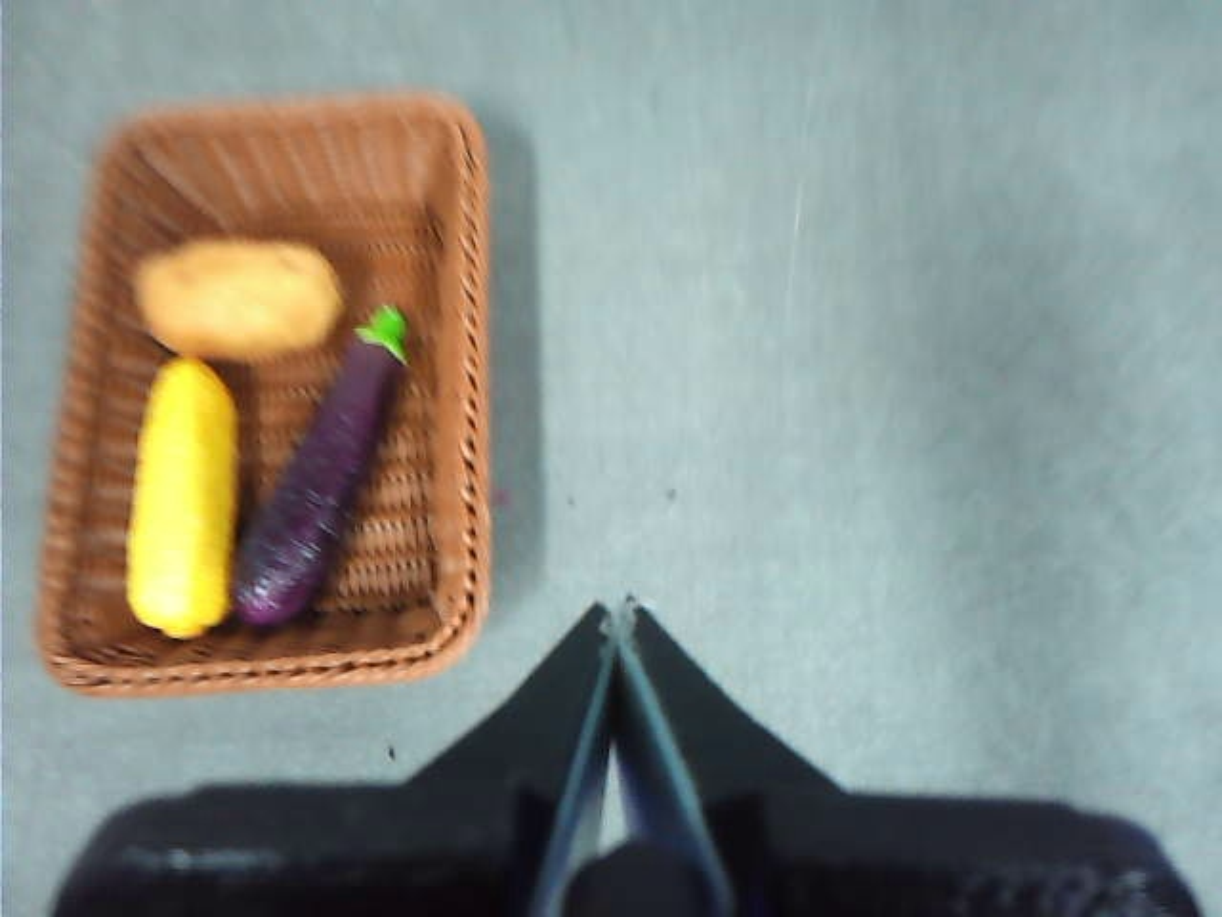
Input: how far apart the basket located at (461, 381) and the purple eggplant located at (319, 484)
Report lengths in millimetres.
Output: 82
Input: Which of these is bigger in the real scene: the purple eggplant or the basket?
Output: basket
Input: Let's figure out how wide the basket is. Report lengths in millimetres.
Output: 191
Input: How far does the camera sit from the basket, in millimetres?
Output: 408
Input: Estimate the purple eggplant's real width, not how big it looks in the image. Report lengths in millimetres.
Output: 36
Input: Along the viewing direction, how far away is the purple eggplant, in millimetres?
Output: 408
